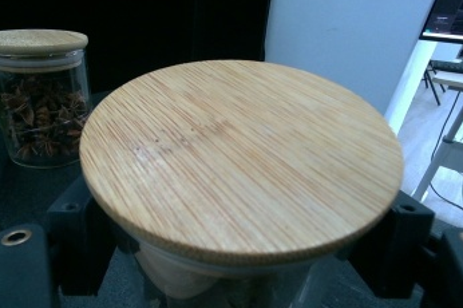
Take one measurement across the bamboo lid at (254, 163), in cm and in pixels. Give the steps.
True size ≈ 7.4 cm
Edges: (80, 163), (402, 163)
Apparent size = 402 − 80 = 322 px
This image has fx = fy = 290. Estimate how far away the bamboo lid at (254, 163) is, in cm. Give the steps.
Distance = focal length × true size ÷ apparent size = 290 × 7.4 ÷ 322 = 6.7 cm
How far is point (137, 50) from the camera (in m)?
1.26
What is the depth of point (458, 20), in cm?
120.6
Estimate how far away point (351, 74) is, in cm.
147.3
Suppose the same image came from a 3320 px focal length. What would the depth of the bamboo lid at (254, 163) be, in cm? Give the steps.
Distance = focal length × true size ÷ apparent size = 3320 × 7.4 ÷ 322 = 76.3 cm
